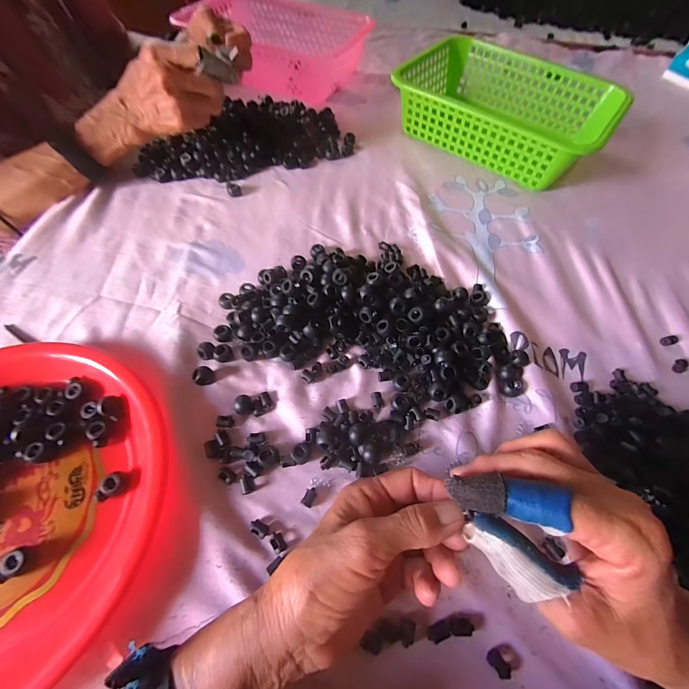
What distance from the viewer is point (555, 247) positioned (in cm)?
40.9

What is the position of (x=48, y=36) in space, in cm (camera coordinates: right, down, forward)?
(-41.0, -42.8, 44.1)

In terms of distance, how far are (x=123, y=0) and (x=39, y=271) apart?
1.413m

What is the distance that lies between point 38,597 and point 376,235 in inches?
17.41

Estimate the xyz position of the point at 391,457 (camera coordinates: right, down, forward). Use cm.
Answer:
(4.1, 9.8, 27.6)

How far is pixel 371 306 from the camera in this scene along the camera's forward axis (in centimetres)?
32.2

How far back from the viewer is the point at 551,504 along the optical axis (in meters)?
0.164

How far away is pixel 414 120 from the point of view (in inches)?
18.88

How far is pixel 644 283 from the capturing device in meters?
0.380

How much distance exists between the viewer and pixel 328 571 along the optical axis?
167 mm

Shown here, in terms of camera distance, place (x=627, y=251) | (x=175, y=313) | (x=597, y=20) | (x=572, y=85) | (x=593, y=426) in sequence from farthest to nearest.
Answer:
(x=597, y=20)
(x=572, y=85)
(x=627, y=251)
(x=175, y=313)
(x=593, y=426)

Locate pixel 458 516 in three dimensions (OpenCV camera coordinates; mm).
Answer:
(66, 100, 185)

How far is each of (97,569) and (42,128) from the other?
0.597 meters

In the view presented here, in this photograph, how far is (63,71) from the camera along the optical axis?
0.466 metres

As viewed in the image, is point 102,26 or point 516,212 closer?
point 516,212

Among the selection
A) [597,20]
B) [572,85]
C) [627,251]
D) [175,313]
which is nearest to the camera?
[175,313]

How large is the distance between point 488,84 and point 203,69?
456 millimetres

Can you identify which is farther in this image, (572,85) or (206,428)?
(572,85)

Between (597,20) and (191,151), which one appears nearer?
(191,151)

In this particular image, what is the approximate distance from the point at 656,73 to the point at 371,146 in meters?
0.607

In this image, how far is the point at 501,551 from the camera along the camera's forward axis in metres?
0.174

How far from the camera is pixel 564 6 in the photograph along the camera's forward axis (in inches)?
29.12

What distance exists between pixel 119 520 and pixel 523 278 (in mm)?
462
